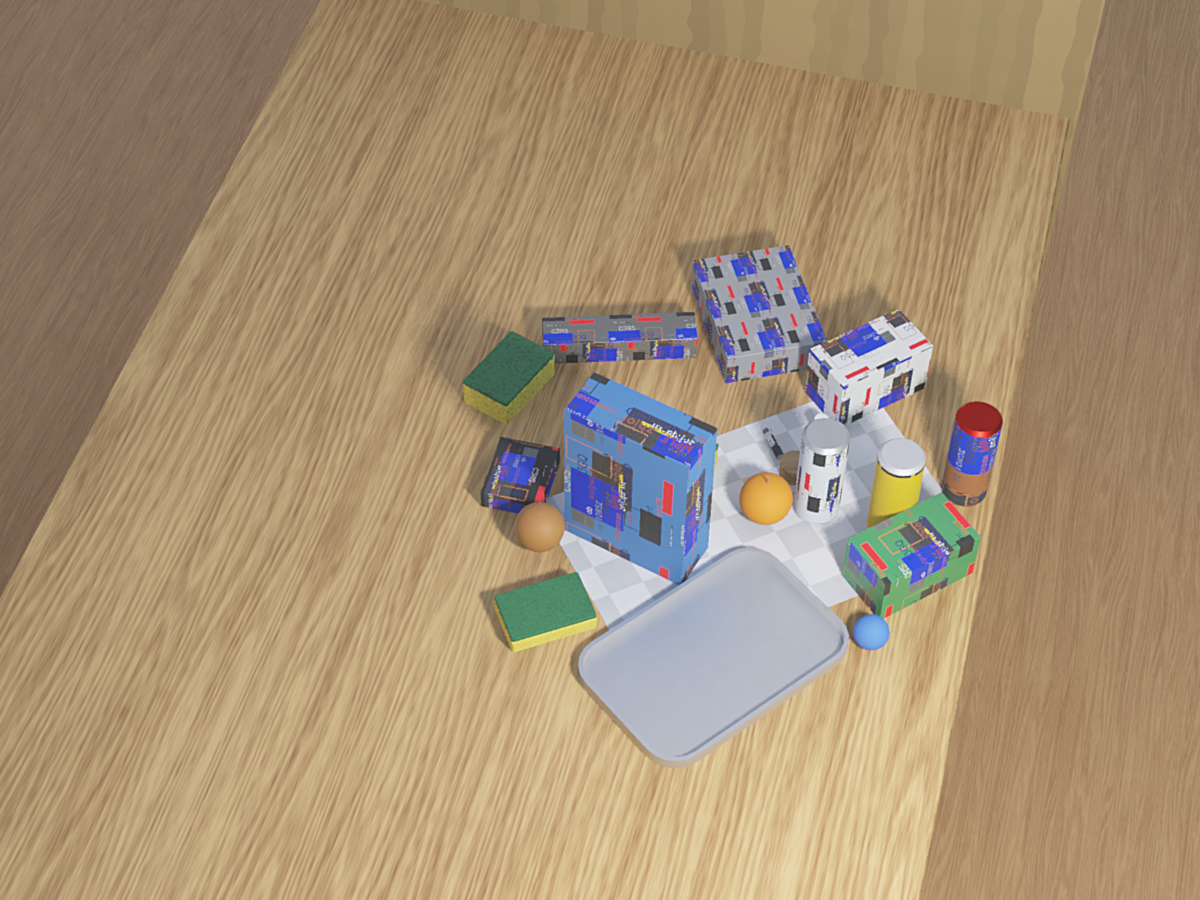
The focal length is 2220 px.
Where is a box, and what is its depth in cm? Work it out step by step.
Position in the image: (519, 475)
Opposite edges: (488, 471), (552, 483)
Span in pixels = √((552 − 488)² + (483 − 471)²) = 65 px
Physical span ≈ 7.6 cm
Depth = focal length × physical span ÷ span in pixels = 2220 × 7.6 ÷ 65 = 259.6 cm
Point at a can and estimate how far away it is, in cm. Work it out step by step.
Position in the image: (896, 479)
Opposite edges: (892, 515), (904, 439)
Span in pixels = √((904 − 892)² + (515 − 439)²) = 77 px
Physical span ≈ 8.9 cm
Depth = focal length × physical span ÷ span in pixels = 2220 × 8.9 ÷ 77 = 256.6 cm
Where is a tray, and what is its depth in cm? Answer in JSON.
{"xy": [712, 657], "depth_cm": 243.8}
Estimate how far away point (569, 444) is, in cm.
242.5
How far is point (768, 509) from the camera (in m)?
2.519
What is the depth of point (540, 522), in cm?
249.0
